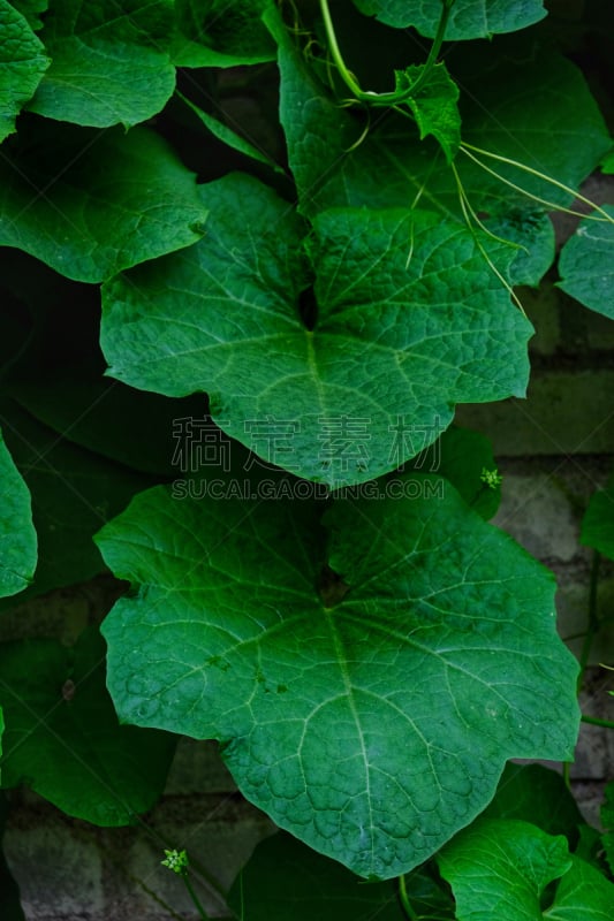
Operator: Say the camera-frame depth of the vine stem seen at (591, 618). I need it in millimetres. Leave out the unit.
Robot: 712
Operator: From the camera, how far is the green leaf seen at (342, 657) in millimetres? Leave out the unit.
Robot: 601
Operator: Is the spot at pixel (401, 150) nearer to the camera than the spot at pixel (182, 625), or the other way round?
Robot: spot at pixel (182, 625)
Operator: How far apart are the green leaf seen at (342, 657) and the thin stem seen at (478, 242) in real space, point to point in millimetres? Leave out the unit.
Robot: 190
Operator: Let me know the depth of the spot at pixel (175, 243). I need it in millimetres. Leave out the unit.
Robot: 611
